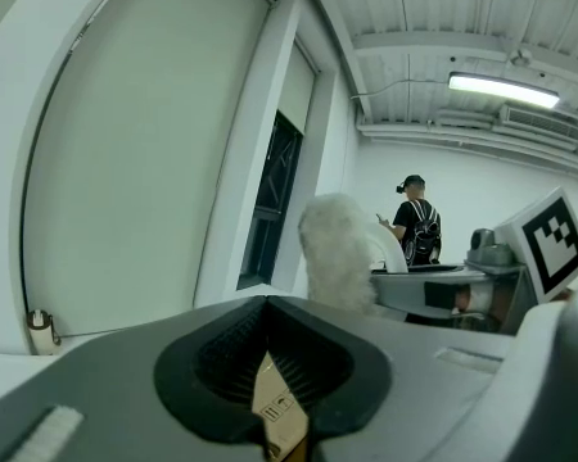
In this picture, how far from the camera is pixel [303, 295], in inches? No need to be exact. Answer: ~77 in
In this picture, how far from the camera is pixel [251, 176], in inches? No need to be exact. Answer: ~35 in
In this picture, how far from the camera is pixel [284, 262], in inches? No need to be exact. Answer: ~68 in
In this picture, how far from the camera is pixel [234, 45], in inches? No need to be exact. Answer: ~29 in
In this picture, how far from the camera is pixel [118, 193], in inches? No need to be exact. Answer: ~21 in
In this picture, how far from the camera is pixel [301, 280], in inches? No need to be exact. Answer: ~71 in
